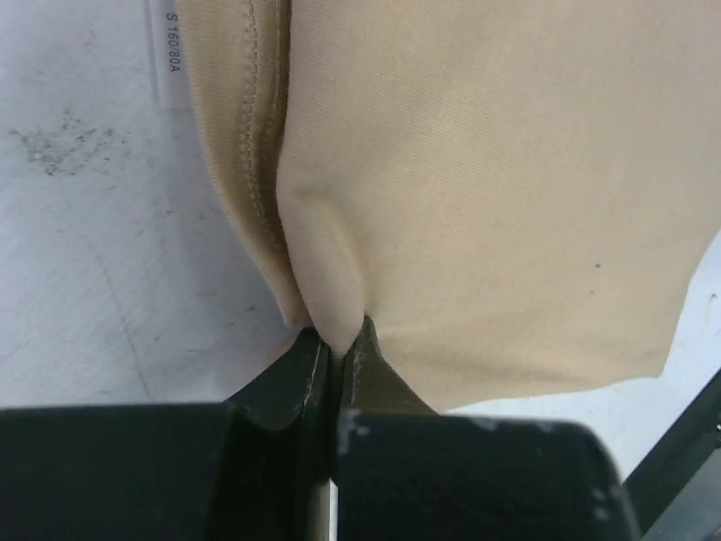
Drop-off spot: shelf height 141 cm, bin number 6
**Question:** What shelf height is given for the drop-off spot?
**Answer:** The shelf height given is 141 cm.

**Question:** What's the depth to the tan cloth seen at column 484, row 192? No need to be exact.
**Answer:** 15 centimetres

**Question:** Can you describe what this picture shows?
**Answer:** A dark gripper is pinching a piece of tan fabric with a stitched edge above a scuffed, pale surface.

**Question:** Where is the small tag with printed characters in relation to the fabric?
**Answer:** Next to its upper left edge

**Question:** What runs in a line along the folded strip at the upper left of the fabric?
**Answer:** Stitching

